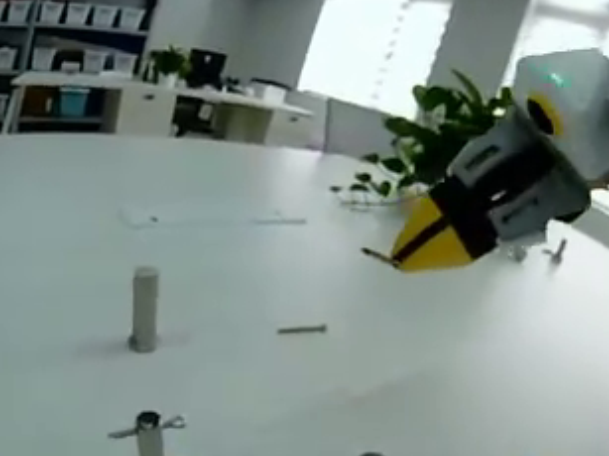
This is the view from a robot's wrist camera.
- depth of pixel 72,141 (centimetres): 86.3
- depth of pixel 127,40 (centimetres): 426.0
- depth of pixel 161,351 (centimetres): 31.3
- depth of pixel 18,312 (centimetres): 30.2
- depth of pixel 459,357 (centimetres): 40.8
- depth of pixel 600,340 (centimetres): 55.4
